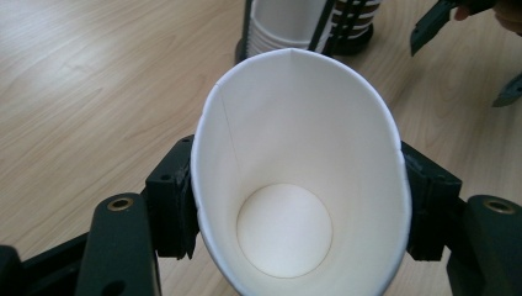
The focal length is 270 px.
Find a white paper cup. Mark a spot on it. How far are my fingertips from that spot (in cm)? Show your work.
Where the fingertips would meet: pixel (284, 152), depth ~ 11.2 cm
White paper cup: pixel (299, 181), depth ~ 14.6 cm
Ahead = object depth - fingertip depth = 14.6 - 11.2 = 3.4 cm
Right of the fingertips ~ 1.1 cm
Down from the fingertips ~ 1.7 cm
Total distance = sqrt(ahead**2 + right**2 + down**2) = sqrt(3.4**2 + 1.1**2 + 1.7**2) = 4.0 cm
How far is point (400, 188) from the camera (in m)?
0.076
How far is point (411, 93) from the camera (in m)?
0.296
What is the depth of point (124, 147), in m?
0.219
